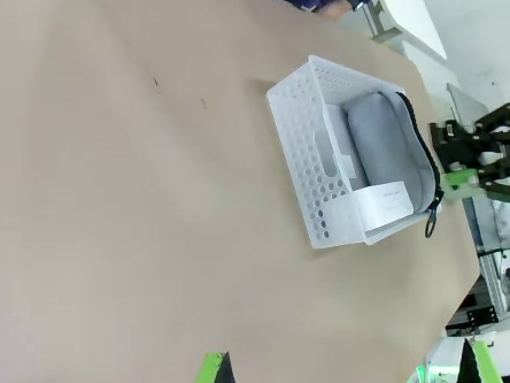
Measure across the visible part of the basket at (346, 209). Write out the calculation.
Actual size ~ 21.4 cm
Edge pixels: (325, 59), (378, 240)
Size in the image = sqrt((378 - 325)**2 + (240 - 59)**2) = 189 px
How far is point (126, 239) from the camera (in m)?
0.29
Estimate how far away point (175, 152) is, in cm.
34.4
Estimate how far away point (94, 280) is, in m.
0.26
